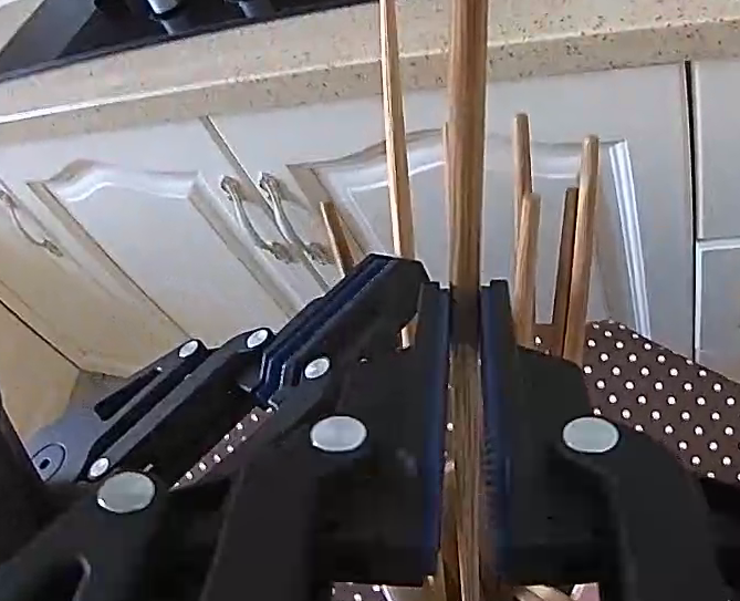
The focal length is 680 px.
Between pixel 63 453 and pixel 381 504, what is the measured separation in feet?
0.47

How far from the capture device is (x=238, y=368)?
0.645 feet

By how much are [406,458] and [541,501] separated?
17 mm

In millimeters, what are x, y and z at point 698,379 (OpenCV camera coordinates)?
(170, 49, 331)

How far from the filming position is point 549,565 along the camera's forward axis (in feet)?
0.24

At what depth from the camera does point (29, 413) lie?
1.28 m

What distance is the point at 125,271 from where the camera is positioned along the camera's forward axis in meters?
0.88

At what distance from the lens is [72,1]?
74.4 centimetres

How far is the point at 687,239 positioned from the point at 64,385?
1260 millimetres

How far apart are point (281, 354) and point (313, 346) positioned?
11mm

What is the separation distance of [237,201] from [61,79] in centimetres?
22.9

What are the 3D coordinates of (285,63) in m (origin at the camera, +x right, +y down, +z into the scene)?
(-0.065, -0.172, 0.480)

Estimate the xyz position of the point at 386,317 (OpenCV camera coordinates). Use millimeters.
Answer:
(5, 5, 192)

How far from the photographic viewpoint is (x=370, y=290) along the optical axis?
7.65 inches

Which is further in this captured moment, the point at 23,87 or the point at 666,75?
the point at 23,87

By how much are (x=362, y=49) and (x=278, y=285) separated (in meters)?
0.39

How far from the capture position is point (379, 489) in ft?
0.27

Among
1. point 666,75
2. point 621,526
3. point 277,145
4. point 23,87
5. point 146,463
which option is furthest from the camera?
point 23,87

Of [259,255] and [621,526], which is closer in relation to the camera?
[621,526]

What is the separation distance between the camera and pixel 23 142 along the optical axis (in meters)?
0.68

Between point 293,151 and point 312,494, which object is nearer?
point 312,494

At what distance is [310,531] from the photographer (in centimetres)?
7.1

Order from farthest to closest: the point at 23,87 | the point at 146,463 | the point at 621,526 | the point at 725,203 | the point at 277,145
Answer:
the point at 23,87 → the point at 277,145 → the point at 725,203 → the point at 146,463 → the point at 621,526
